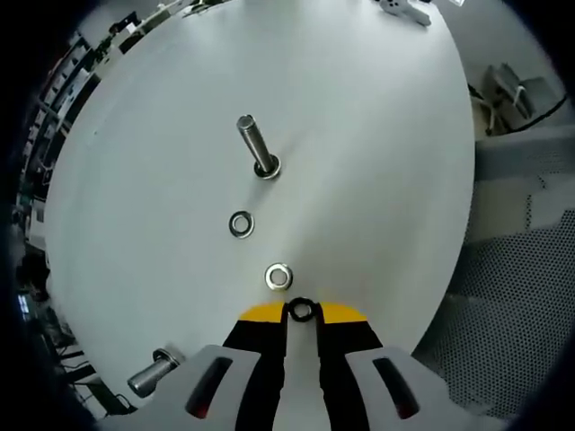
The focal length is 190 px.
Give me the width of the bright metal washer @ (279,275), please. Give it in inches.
0.8 in
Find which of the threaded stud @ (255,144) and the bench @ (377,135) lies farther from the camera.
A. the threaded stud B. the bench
B
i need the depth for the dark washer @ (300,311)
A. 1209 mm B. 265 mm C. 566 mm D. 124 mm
D
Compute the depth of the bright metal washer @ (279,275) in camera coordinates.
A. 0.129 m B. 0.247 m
A
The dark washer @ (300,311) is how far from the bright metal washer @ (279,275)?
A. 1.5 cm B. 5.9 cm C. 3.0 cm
C
